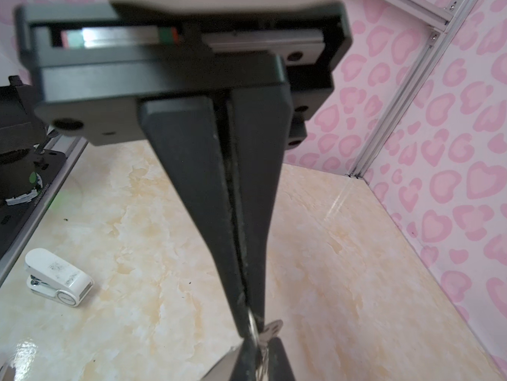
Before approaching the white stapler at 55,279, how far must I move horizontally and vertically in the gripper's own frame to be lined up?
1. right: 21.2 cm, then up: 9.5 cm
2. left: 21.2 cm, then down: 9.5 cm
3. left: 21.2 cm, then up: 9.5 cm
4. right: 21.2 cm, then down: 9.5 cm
2
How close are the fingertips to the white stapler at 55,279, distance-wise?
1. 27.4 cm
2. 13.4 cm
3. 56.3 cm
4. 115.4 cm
1
